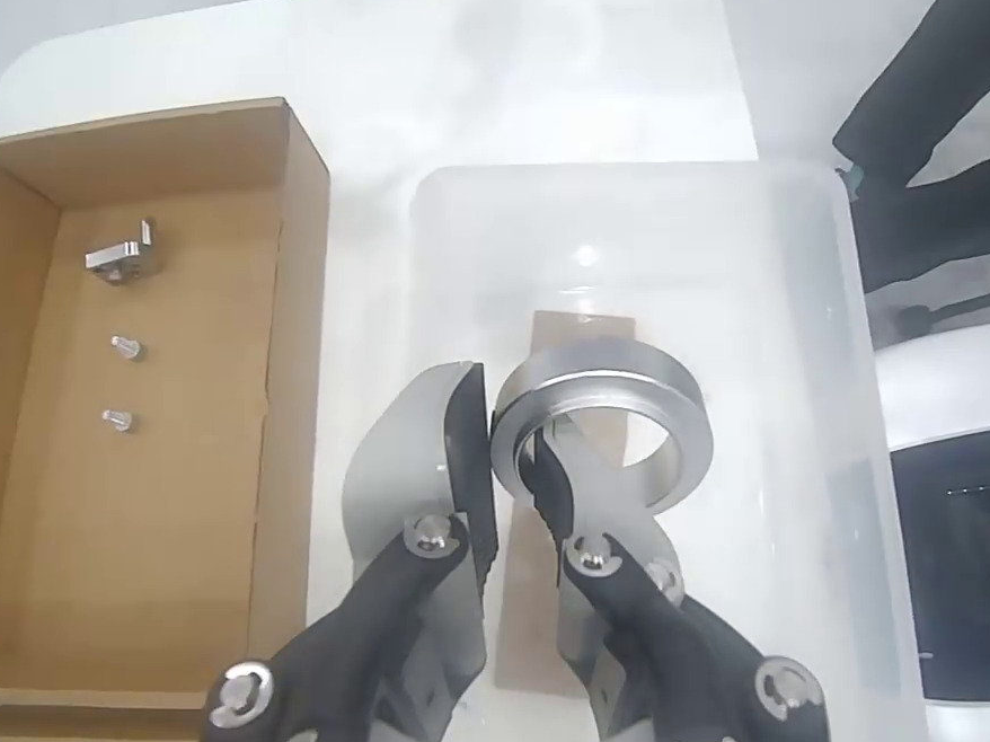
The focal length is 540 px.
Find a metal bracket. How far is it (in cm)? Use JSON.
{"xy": [124, 253], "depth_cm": 33.2}
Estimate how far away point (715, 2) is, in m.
0.39
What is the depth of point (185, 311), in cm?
34.5
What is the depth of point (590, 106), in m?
0.37
